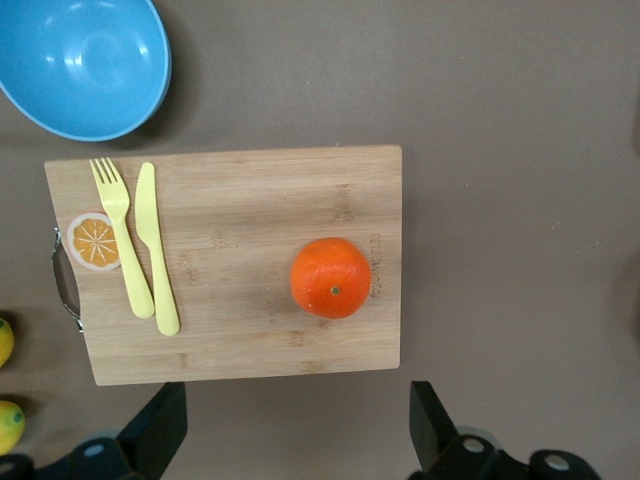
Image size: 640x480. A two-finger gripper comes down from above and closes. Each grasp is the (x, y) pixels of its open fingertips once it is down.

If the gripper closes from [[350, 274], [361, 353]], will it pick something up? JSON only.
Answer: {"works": false, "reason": "finger_hits_object"}

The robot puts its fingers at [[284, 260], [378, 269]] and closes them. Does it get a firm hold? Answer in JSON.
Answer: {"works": true}

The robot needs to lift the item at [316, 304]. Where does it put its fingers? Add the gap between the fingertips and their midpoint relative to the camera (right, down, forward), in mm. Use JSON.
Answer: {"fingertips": [[283, 284], [377, 266]], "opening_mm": 90, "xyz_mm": [7, 30, 364]}

